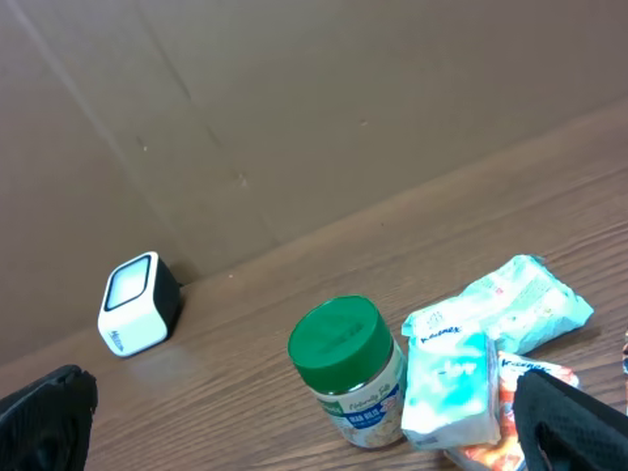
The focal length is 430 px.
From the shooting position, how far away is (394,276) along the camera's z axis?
449 millimetres

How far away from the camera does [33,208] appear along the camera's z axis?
2.193 ft

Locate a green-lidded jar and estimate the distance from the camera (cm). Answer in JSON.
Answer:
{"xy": [348, 369], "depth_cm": 25.2}

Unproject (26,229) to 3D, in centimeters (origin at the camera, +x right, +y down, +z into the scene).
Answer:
(-47.1, -1.0, 68.8)

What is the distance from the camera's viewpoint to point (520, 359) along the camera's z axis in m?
0.266

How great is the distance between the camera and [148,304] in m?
0.555

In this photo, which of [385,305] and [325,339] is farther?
[385,305]

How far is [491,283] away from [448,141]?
310 millimetres

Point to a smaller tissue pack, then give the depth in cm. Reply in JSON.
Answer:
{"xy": [450, 385], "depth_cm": 23.8}

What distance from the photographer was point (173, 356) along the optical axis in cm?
52.8

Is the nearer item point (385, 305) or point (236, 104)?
point (385, 305)

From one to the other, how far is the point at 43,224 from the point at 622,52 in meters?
0.861

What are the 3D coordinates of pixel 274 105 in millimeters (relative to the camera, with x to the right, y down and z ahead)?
(-54, -177, 574)

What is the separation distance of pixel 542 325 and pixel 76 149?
24.84 inches

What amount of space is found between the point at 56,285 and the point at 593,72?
882 millimetres

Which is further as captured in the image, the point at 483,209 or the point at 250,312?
the point at 250,312

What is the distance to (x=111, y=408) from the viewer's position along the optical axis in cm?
49.2

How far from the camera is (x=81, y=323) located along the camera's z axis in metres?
0.773

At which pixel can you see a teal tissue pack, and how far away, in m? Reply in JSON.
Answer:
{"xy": [513, 304], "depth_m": 0.302}

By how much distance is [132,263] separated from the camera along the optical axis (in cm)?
63.1
